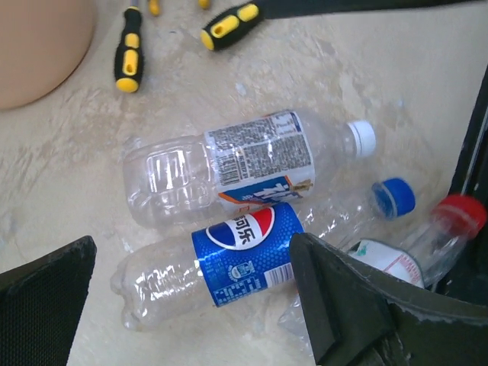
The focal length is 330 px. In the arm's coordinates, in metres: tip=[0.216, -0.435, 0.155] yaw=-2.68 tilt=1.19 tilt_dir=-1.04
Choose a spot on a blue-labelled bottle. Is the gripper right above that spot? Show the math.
Blue-labelled bottle: pixel (226, 263)
Spot straight below the gripper: (223, 260)
Gap right in the picture ≈ 0.002 m
Gap up in the picture ≈ -0.002 m
Picture right, in the arm's axes = (cos(yaw), sin(yaw)) = (cos(-2.68), sin(-2.68)) = (-0.895, -0.445)
Picture up, in the arm's axes = (-sin(yaw), cos(yaw)) = (0.445, -0.895)
Move = gap right · picture right + gap up · picture up = 0.002 · (-0.895, -0.445) + (-0.002) · (0.445, -0.895) = (-0.003, 0.001) m
Target = tip + move = (0.216, -0.435) + (-0.003, 0.001) = (0.213, -0.434) m
Length of the move = √((-0.003)² + 0.001²) = 0.003 m
Lined up (within 0.02 m)? 0.003 < 0.02, so yes
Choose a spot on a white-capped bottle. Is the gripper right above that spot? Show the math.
White-capped bottle: pixel (234, 164)
Spot straight below the gripper: (223, 260)
Gap right in the picture ≈ 0.010 m
Gap up in the picture ≈ 0.067 m
Picture right, in the arm's axes = (cos(yaw), sin(yaw)) = (cos(-2.68), sin(-2.68)) = (-0.895, -0.445)
Picture up, in the arm's axes = (-sin(yaw), cos(yaw)) = (0.445, -0.895)
Move = gap right · picture right + gap up · picture up = 0.010 · (-0.895, -0.445) + 0.067 · (0.445, -0.895) = (0.021, -0.064) m
Target = tip + move = (0.216, -0.435) + (0.021, -0.064) = (0.237, -0.499) m
Length of the move = √(0.021² + (-0.064)²) = 0.067 m
Lined up (within 0.02 m)? 0.067 ≥ 0.02, so no
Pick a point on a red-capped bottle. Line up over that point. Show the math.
Red-capped bottle: pixel (455, 216)
Spot straight below the gripper: (223, 260)
Gap right in the picture ≈ 0.172 m
Gap up in the picture ≈ 0.034 m
Picture right, in the arm's axes = (cos(yaw), sin(yaw)) = (cos(-2.68), sin(-2.68)) = (-0.895, -0.445)
Picture up, in the arm's axes = (-sin(yaw), cos(yaw)) = (0.445, -0.895)
Move = gap right · picture right + gap up · picture up = 0.172 · (-0.895, -0.445) + 0.034 · (0.445, -0.895) = (-0.139, -0.107) m
Target = tip + move = (0.216, -0.435) + (-0.139, -0.107) = (0.077, -0.542) m
Length of the move = √((-0.139)² + (-0.107)²) = 0.175 m
Lined up already (within 0.02 m)? 0.175 ≥ 0.02, so no
